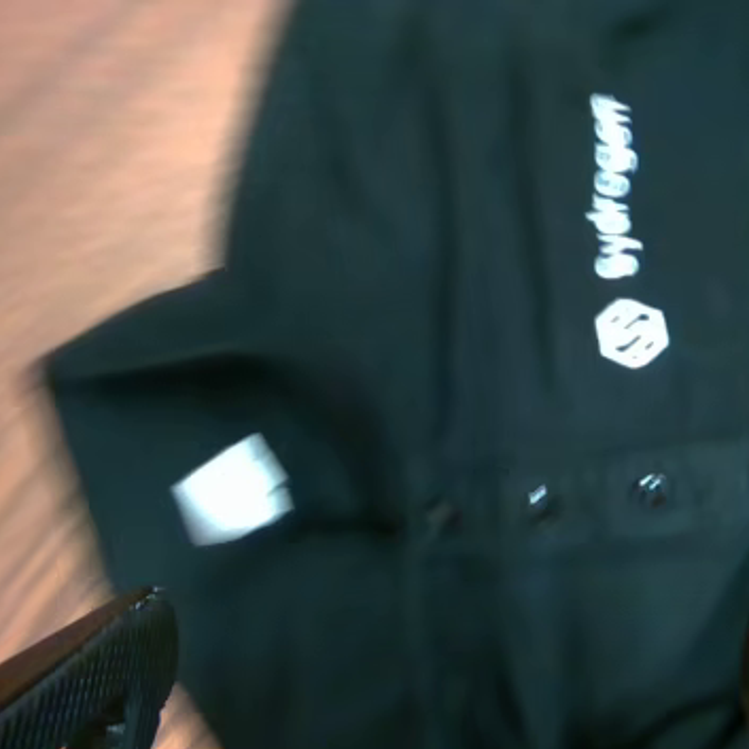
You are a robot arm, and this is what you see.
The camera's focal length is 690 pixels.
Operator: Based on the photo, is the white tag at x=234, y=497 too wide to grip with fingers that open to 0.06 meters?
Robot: no
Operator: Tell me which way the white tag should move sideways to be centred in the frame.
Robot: right
